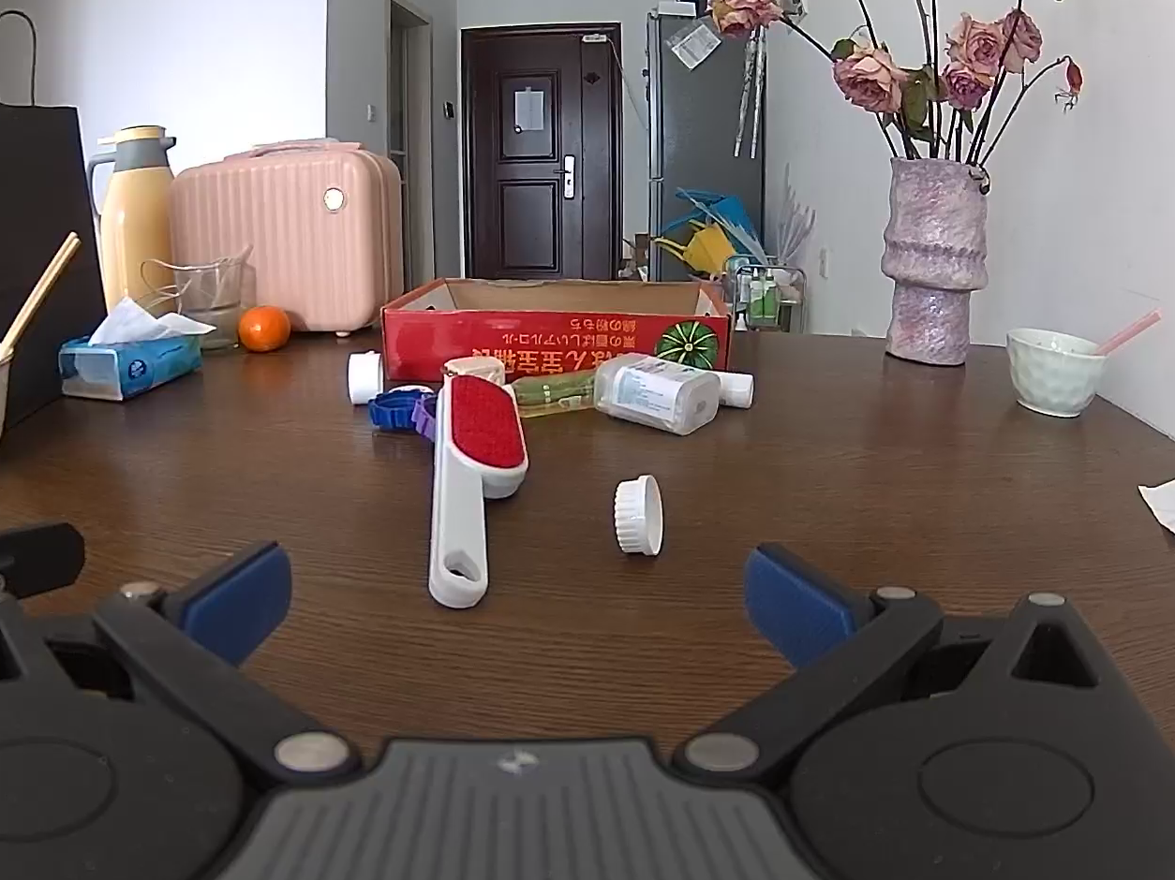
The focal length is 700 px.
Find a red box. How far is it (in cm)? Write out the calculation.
Location: (542, 327)
Endpoints: (382, 333), (728, 316)
Size in the image = sqrt((728 - 382)**2 + (333 - 316)**2) = 346 px
Physical size ~ 32.6 cm
Distance from the camera = focal length * physical size / size in the image = 700 * 32.6 / 346 = 66.0 cm
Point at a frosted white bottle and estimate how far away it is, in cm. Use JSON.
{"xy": [676, 399], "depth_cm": 51.3}
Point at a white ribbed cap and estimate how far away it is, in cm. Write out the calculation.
Location: (635, 508)
Endpoints: (638, 477), (638, 552)
Size in the image = 552 - 477 = 75 px
Physical size ~ 3.8 cm
Distance from the camera = focal length * physical size / size in the image = 700 * 3.8 / 75 = 35.5 cm
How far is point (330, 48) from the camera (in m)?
2.891
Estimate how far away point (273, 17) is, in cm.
281.9
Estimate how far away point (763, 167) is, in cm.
310.2
